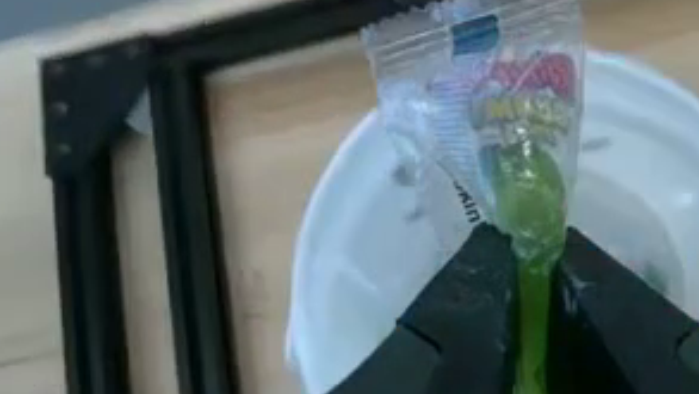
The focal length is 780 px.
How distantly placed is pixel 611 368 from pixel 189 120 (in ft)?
1.086

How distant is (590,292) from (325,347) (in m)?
0.186

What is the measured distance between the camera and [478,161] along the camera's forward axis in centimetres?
11.0

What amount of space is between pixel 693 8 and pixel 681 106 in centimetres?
13.4

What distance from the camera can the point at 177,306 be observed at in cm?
36.6

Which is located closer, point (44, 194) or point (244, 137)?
point (244, 137)

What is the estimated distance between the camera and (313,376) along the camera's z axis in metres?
0.247

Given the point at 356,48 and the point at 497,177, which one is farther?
the point at 356,48

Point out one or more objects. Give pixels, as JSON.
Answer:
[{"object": "candy", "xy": [495, 103]}]

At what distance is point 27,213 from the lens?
41.7 cm

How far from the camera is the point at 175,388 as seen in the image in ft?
1.246

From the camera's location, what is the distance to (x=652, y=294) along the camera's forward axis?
79 mm

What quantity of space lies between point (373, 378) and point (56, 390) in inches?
14.58

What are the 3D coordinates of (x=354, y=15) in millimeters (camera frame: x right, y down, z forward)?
(3, -85, 360)

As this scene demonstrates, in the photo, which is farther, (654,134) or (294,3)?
(294,3)

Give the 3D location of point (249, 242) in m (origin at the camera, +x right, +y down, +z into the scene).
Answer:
(-0.046, 0.021, 0.378)

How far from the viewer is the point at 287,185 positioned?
37.6cm

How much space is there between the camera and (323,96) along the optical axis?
1.232 ft
